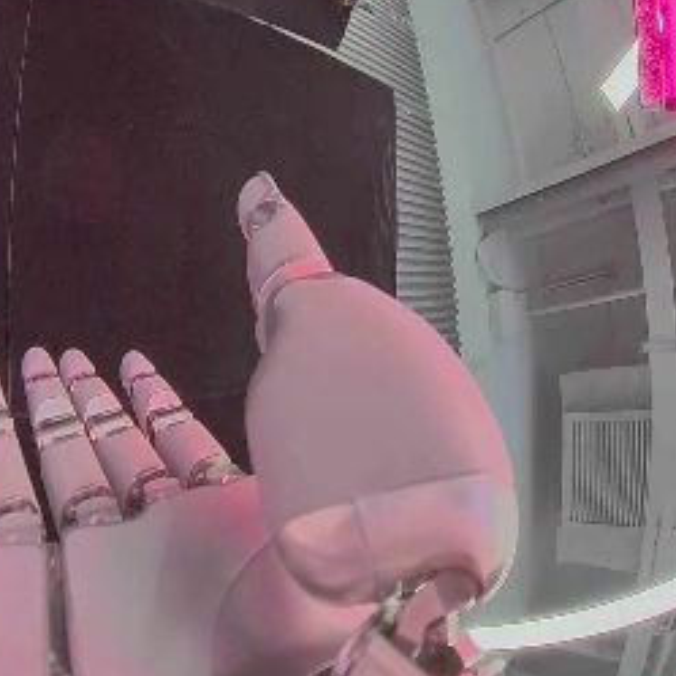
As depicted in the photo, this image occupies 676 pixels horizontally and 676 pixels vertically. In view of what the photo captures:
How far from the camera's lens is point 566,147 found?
2.044 metres

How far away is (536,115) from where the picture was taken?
2.144 m

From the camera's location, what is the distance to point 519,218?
1.918 m

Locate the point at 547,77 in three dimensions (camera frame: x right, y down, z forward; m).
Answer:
(1.532, -1.341, 2.116)

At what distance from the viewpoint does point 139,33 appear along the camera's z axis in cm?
52.0

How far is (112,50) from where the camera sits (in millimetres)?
493

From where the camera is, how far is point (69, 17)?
435mm

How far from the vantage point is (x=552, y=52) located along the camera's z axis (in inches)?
82.05

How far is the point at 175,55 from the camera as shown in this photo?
56.6 cm

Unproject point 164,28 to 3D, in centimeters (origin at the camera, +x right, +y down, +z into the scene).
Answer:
(-32.2, -48.4, 54.8)

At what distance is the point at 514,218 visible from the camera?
1.928 metres
